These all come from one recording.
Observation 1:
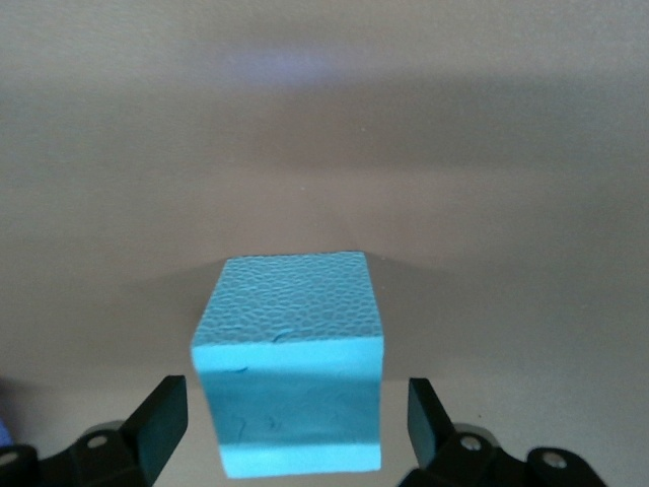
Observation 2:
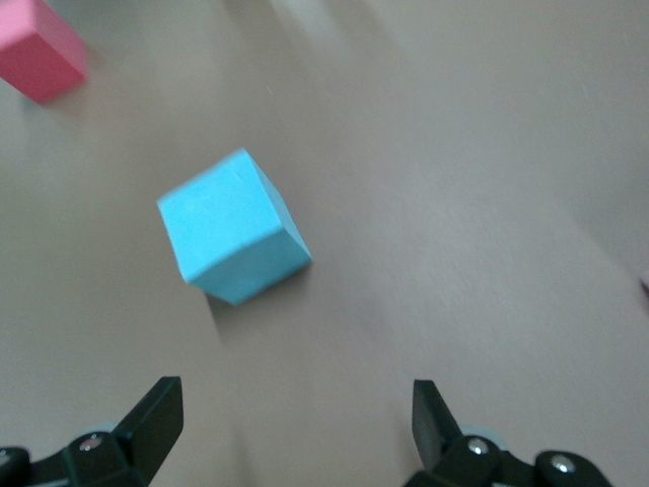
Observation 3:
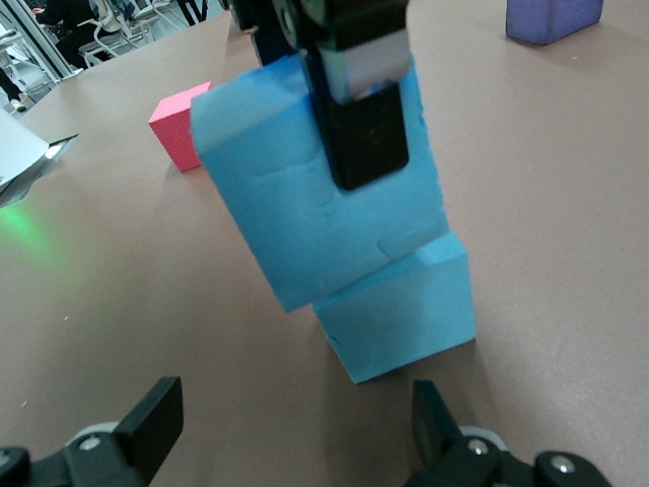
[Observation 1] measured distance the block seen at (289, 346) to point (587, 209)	5 inches
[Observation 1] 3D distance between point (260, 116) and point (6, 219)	5 inches
